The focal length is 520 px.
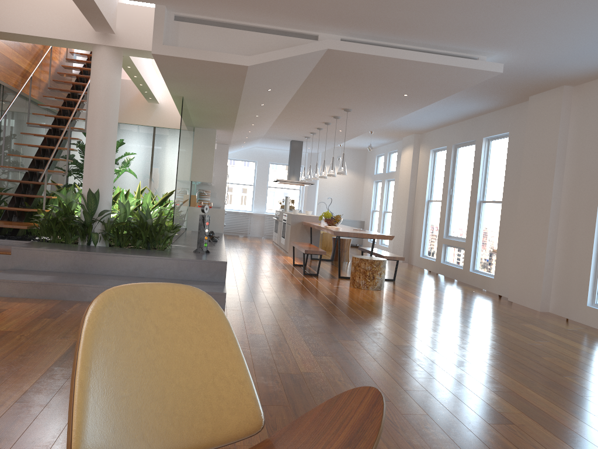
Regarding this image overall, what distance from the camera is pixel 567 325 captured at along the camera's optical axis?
18.1 ft

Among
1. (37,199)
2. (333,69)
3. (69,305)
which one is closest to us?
(69,305)

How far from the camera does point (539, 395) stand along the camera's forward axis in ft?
10.3

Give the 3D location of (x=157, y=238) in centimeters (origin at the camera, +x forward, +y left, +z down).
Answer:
(583, 160, 16)

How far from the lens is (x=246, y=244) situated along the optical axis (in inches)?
470

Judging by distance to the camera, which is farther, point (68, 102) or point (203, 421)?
point (68, 102)

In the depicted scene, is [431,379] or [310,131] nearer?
[431,379]

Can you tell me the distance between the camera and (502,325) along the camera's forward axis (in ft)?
17.1

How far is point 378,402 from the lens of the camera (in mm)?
1383

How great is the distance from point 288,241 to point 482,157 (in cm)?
399

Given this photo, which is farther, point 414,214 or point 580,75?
point 414,214

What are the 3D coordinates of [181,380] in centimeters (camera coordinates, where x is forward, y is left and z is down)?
(155, 35, 47)

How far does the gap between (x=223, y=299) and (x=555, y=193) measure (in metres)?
4.15

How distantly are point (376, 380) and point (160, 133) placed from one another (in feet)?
26.4

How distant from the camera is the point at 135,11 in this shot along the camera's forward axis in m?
5.70

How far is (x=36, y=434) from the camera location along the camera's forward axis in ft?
6.94

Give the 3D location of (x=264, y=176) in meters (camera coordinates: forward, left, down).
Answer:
(14.81, 0.99, -1.36)

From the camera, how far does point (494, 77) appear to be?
19.9 feet

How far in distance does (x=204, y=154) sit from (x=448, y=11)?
20.0 ft

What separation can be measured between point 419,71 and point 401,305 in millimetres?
2544

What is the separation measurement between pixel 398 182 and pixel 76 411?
36.3 ft

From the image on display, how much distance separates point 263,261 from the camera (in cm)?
896

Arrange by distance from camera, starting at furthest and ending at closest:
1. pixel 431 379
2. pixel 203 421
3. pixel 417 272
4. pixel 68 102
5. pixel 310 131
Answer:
pixel 310 131 → pixel 417 272 → pixel 68 102 → pixel 431 379 → pixel 203 421
